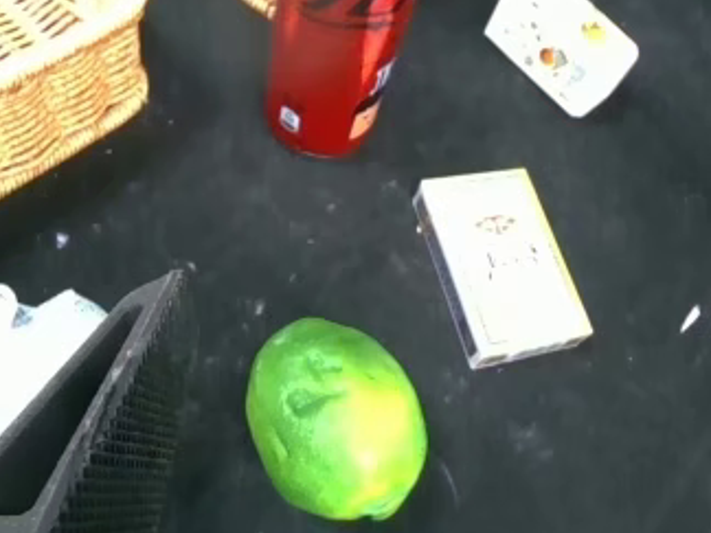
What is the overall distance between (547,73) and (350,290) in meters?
0.189

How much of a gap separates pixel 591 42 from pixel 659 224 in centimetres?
11.1

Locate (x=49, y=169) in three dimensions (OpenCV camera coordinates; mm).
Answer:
(-139, -44, 335)

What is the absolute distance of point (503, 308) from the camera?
1.102 ft

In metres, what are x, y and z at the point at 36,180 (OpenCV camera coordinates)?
(-0.143, -0.038, 0.331)

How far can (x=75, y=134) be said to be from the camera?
0.335m

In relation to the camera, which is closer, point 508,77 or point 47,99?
point 47,99

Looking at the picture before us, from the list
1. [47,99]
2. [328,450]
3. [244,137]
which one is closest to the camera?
[328,450]

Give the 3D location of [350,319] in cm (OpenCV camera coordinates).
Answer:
(-0.2, 2.5, 33.3)

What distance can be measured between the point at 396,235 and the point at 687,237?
179 mm

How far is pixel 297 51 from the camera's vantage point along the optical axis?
321 mm

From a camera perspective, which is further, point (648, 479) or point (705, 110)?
point (705, 110)

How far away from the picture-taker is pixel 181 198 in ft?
1.125

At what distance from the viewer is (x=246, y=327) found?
0.320 meters

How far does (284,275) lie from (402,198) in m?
0.079

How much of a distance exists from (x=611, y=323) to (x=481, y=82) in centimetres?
16.2

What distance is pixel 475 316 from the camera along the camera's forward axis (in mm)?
330

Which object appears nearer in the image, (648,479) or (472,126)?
(648,479)

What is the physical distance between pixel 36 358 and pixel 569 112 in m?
0.326

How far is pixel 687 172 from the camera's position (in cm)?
43.0

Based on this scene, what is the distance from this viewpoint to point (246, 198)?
0.351m

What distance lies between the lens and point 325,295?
33.7cm

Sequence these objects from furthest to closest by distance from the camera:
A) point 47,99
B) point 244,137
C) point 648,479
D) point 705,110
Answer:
point 705,110, point 244,137, point 648,479, point 47,99
